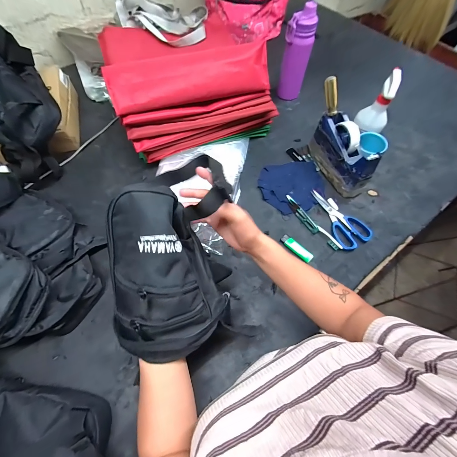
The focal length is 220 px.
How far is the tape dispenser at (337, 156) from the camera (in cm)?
57.8
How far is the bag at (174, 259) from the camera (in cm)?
31.9
